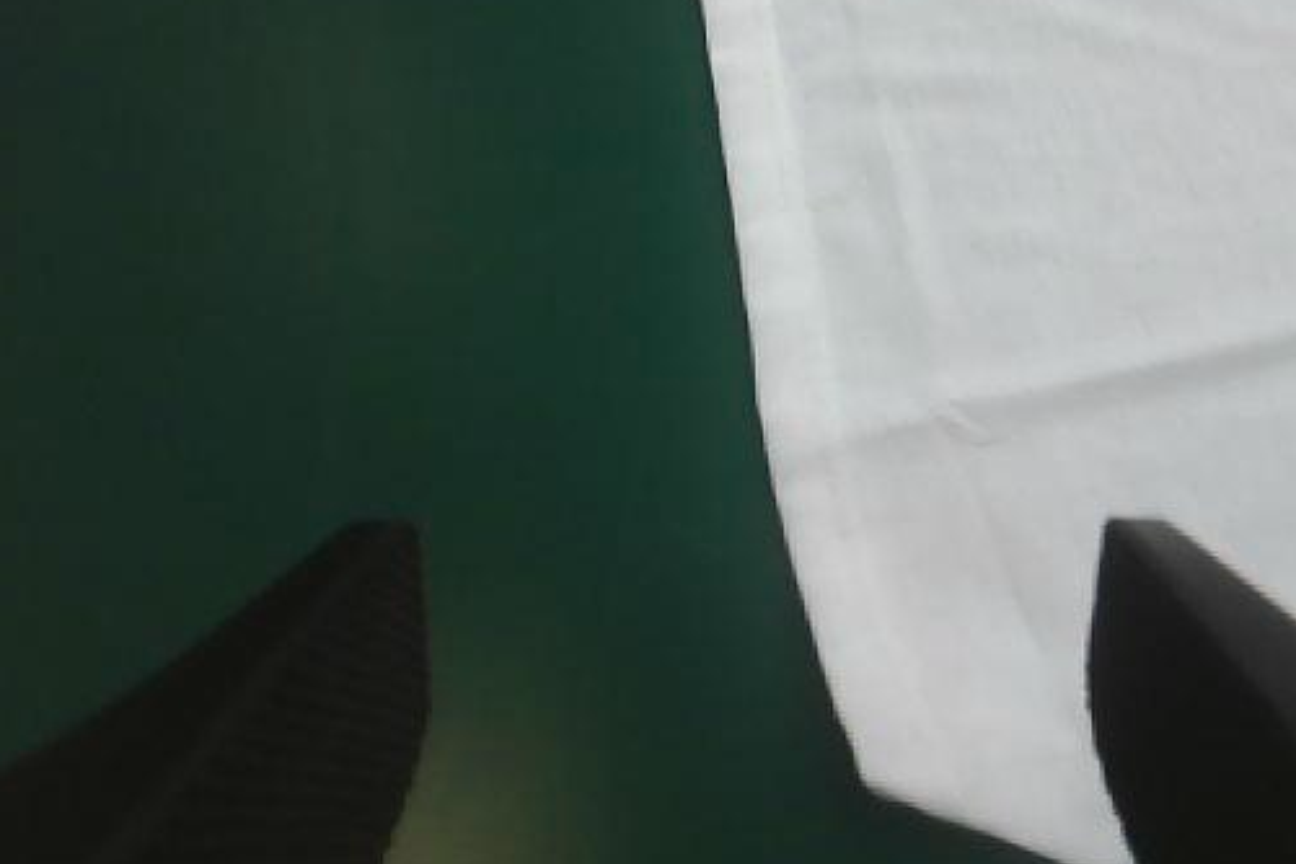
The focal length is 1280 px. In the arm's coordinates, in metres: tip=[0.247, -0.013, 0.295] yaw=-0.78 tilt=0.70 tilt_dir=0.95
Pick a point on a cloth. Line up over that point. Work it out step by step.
Cloth: at (1152, 45)
Going straight down, the gripper lands at: (886, 670)
Offset right in the image ≈ 0.086 m
Offset up in the image ≈ 0.170 m
Image right, in the arm's axes = (cos(yaw), sin(yaw)) = (cos(-0.78), sin(-0.78)) = (0.711, -0.703)
Image up, in the arm's axes = (-sin(yaw), cos(yaw)) = (0.703, 0.711)
Move = offset right × image right + offset up × image up = 0.086 × (0.711, -0.703) + 0.170 × (0.703, 0.711) = (0.181, 0.060) m
New position = tip + move = (0.247, -0.013) + (0.181, 0.060) = (0.428, 0.047) m
Distance to move = √(0.181² + 0.060²) = 0.191 m
Lined up before moving (within 0.02 m)? 0.191 ≥ 0.02, so no
